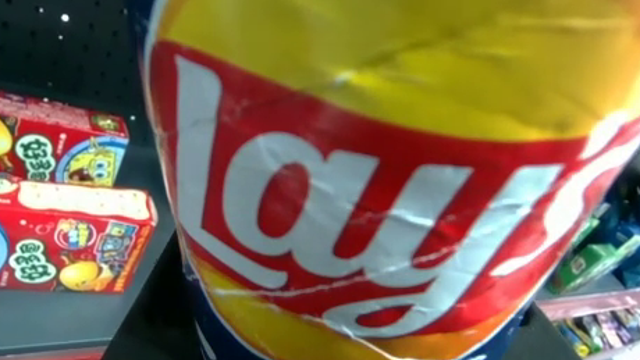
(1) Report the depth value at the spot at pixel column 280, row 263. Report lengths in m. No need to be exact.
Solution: Roughly 0.06 m.
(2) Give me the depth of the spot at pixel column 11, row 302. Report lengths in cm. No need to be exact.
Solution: I'd say 32 cm.
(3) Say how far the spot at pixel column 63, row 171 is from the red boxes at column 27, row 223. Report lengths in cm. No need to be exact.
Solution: Somewhere around 11 cm.
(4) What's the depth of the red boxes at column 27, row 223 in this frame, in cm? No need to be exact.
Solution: About 29 cm.
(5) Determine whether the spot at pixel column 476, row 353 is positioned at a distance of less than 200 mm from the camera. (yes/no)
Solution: yes
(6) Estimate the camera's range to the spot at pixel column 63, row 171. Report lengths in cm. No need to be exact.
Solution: Estimated at 40 cm.
